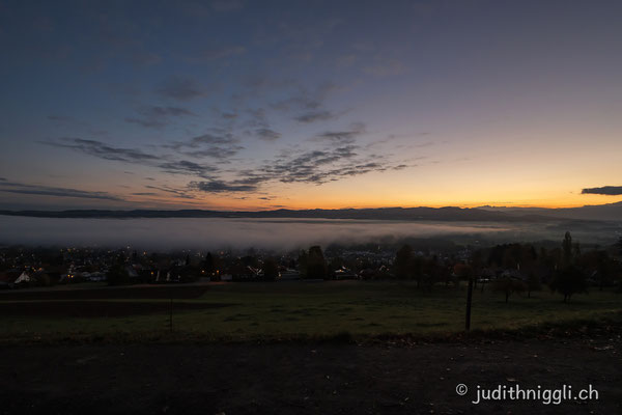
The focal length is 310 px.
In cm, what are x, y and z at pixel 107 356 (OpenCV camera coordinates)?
(-596, 435, 893)

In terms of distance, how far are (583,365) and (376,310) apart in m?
26.2

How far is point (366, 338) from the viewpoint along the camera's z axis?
10.3 meters

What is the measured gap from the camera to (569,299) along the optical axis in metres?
45.1

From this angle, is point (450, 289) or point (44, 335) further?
point (450, 289)

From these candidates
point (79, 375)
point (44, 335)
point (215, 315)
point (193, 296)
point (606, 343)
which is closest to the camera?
point (79, 375)

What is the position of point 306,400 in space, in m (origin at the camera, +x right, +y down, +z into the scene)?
(-0.09, 3.90, 6.16)

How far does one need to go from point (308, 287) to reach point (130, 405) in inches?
2308

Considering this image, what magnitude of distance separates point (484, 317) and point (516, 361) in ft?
74.8

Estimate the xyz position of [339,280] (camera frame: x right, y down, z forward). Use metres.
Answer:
(7.13, 18.27, 76.31)

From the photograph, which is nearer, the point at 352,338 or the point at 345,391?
the point at 345,391

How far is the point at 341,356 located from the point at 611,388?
5993 millimetres

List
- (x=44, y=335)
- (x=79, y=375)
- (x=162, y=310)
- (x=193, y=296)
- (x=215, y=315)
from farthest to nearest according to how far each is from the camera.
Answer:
(x=193, y=296), (x=162, y=310), (x=215, y=315), (x=44, y=335), (x=79, y=375)

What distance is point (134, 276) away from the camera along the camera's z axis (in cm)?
7894

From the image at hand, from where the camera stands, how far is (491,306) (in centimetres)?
3906

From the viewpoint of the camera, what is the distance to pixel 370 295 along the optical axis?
5141 cm

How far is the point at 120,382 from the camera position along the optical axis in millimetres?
7137

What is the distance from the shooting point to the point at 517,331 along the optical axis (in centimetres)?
1093

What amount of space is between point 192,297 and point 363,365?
49643 mm

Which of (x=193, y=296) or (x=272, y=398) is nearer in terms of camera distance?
(x=272, y=398)

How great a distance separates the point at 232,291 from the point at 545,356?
187 feet

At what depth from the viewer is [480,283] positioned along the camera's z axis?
71.2 m

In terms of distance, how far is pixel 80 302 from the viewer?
4444cm
